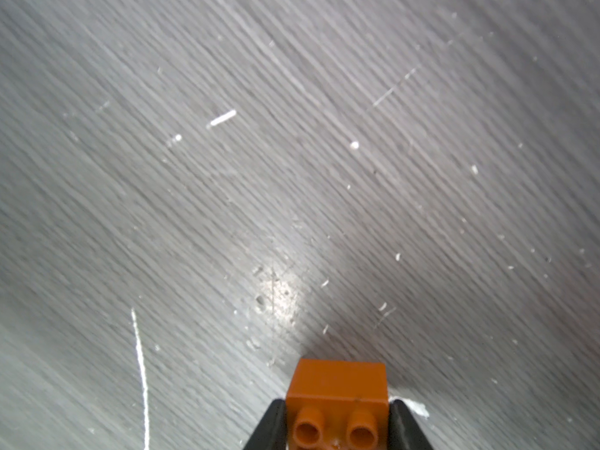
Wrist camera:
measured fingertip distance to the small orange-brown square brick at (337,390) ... 1.2 centimetres.
